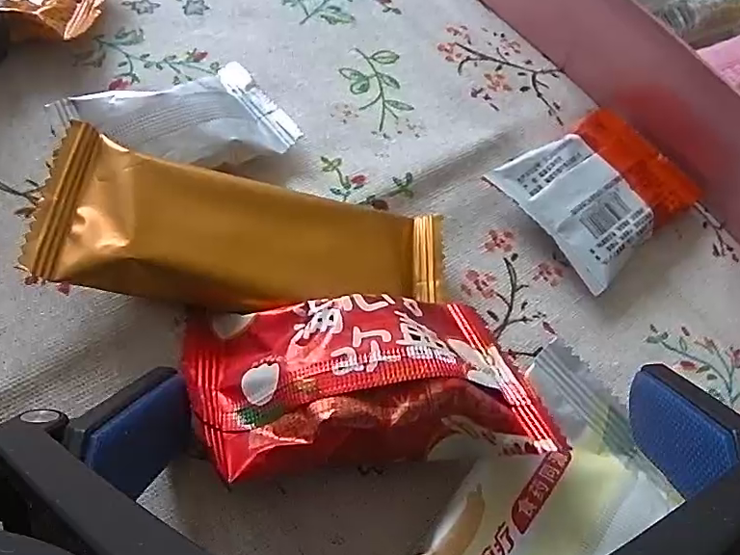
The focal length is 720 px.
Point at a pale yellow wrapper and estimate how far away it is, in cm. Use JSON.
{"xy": [565, 489], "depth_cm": 15.3}
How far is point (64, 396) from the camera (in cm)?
14.1
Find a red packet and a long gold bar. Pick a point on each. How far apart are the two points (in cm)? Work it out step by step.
Red packet: pixel (362, 383), depth ≈ 13.5 cm
Long gold bar: pixel (227, 229), depth ≈ 16.1 cm
Offset across the image ≈ 4.3 cm
Depth offset = 16.1 − 13.5 = 2.6 cm
Distance = √(offset across the image² + depth offset²) = √(4.3² + 2.6²) = 5.0 cm
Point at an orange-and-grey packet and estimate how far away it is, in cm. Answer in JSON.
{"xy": [593, 190], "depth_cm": 22.4}
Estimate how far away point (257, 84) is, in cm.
22.2
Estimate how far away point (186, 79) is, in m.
0.22
